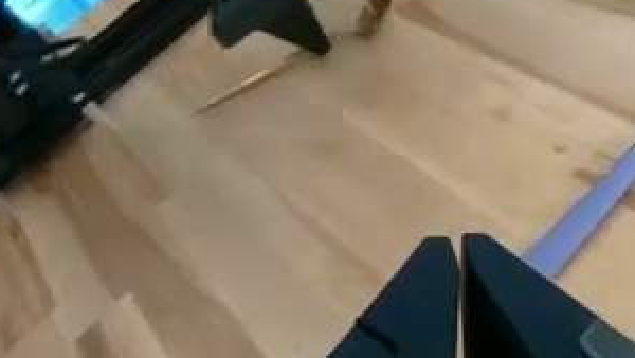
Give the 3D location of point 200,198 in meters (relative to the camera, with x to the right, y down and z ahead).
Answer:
(-0.079, 0.013, 0.483)

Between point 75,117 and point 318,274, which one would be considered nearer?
point 318,274

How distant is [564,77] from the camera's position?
392mm

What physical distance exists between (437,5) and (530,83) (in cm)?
11.9

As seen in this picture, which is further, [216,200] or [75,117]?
[75,117]

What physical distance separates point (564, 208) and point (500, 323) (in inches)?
11.21

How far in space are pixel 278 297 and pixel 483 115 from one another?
16.0 cm

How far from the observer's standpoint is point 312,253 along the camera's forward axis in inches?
15.92

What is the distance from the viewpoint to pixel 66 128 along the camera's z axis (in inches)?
24.13

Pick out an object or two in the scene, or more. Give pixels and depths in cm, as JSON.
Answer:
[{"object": "table", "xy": [314, 200], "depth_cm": 43.0}]

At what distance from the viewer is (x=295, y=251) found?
412 mm

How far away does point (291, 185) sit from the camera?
44.8 cm

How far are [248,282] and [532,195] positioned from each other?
0.172 metres

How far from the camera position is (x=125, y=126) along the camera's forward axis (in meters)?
0.587

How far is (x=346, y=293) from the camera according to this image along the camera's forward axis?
1.232 feet

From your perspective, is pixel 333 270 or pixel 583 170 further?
pixel 333 270

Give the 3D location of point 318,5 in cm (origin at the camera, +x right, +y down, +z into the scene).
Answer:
(0.2, -14.2, 56.3)

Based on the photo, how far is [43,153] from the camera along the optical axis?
24.39 inches
